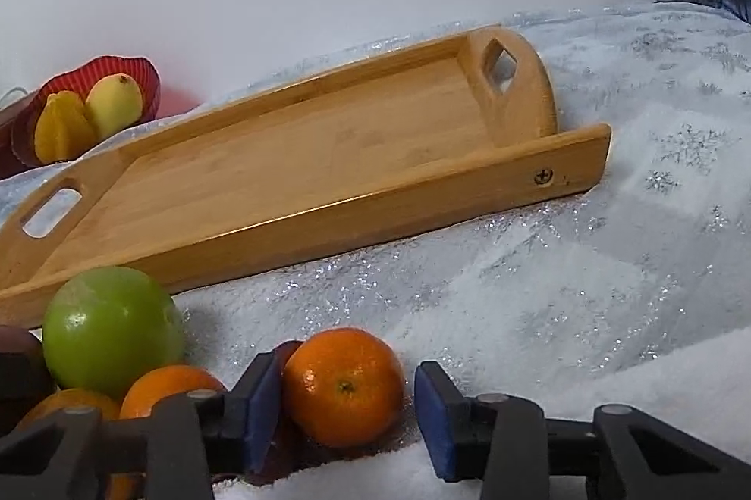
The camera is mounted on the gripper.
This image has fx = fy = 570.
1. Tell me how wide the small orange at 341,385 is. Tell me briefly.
About 0.031 m, judging by the image.
